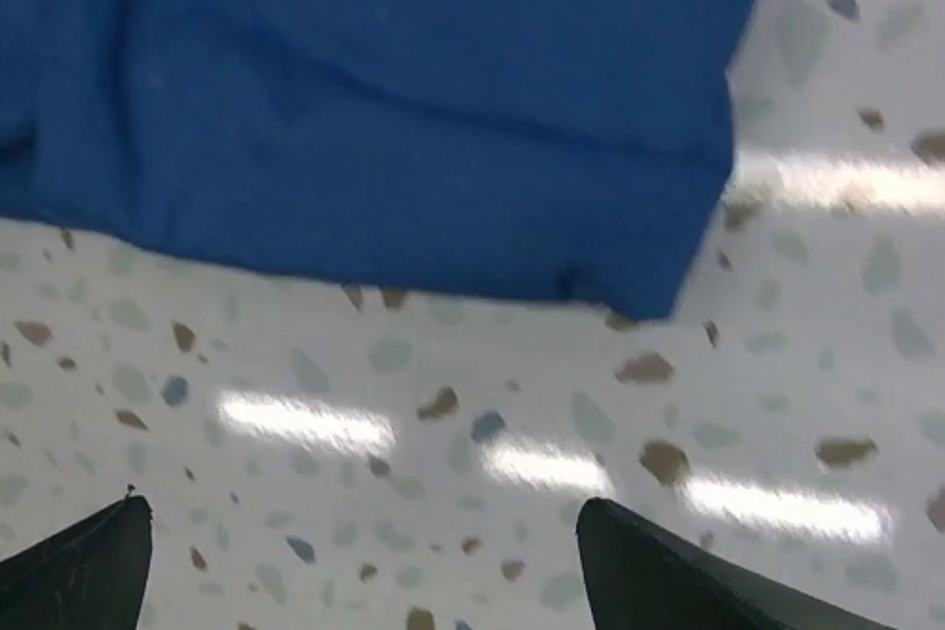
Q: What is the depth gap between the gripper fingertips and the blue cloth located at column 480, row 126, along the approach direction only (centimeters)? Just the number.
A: 14.7
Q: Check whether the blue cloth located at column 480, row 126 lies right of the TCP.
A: yep
